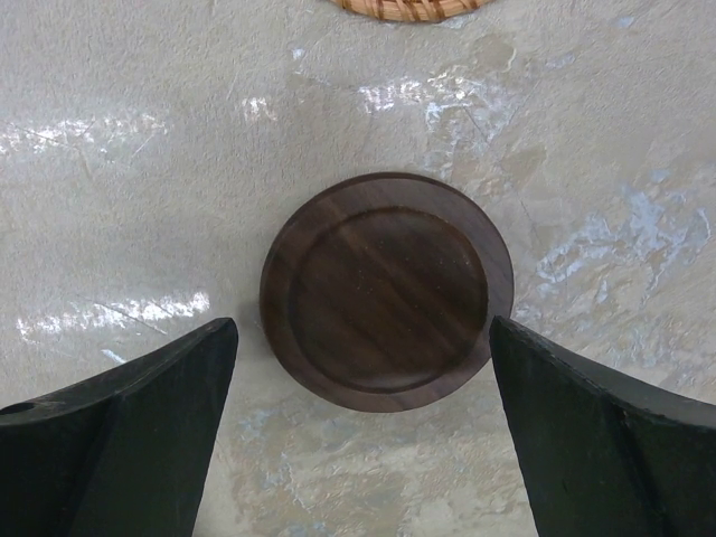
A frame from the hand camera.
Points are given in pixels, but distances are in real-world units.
Find the distance between the spot at column 81, row 35 and the spot at column 246, row 169. Reply in plain English.
5.9 centimeters

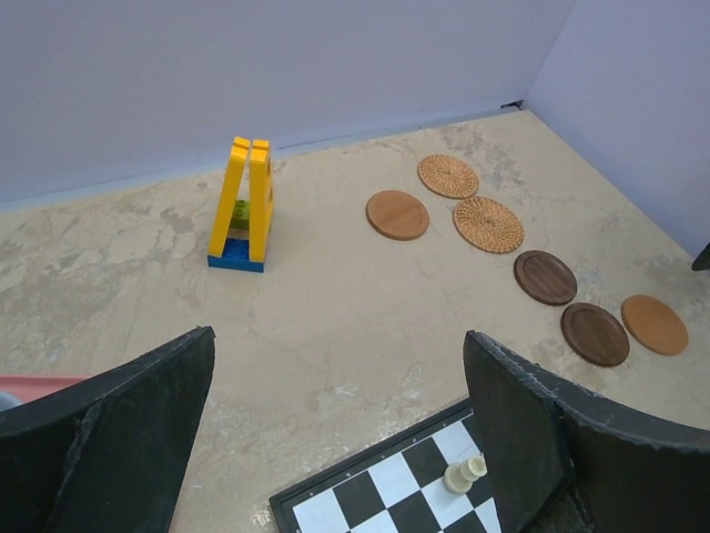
Find the distance between the spot at column 301, row 281 and the spot at column 246, row 188. Reply in plain English.
16.8 centimeters

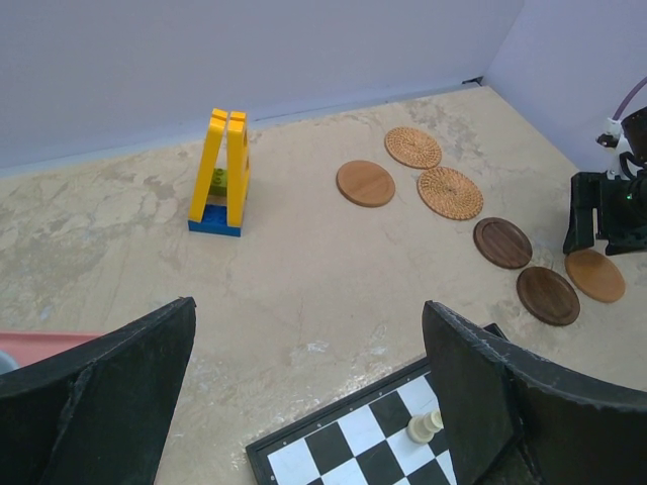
Find the distance between the spot at column 434, row 443 and the spot at column 570, row 343. Reply in plain English.
25.3 centimeters

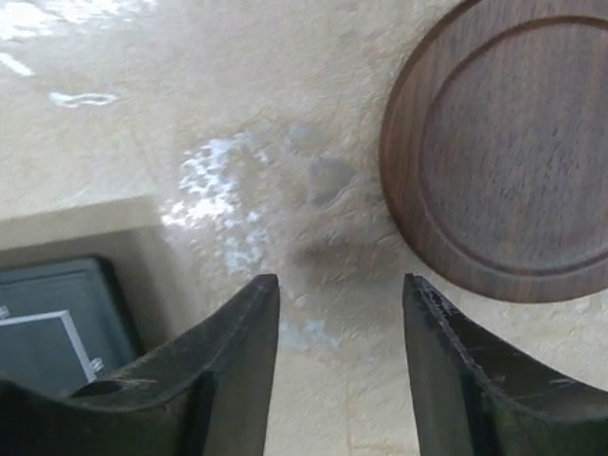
Find the distance between the spot at column 514, row 252 and the spot at column 585, row 157. Reply in plain English.
3.2 centimeters

